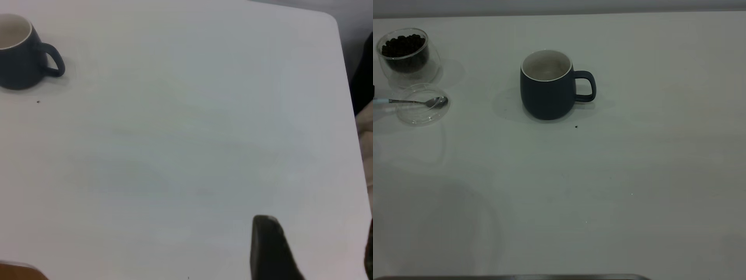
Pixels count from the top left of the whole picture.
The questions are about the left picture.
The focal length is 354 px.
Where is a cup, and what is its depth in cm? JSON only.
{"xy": [18, 64], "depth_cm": 51.2}
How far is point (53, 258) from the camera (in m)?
0.44
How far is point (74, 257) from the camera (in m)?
0.45
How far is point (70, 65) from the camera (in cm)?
59.9
